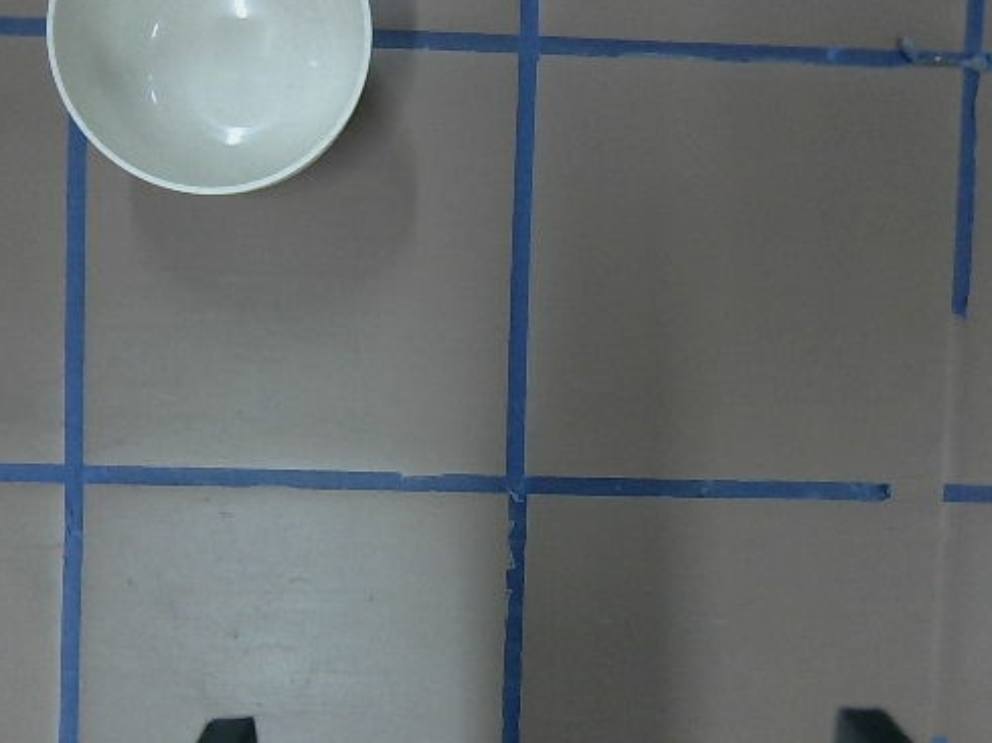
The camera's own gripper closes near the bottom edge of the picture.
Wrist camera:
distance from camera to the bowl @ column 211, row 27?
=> That's 0.497 metres.
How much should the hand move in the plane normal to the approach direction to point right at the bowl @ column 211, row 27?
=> 0.151 metres to the left and 0.213 metres up, roughly.
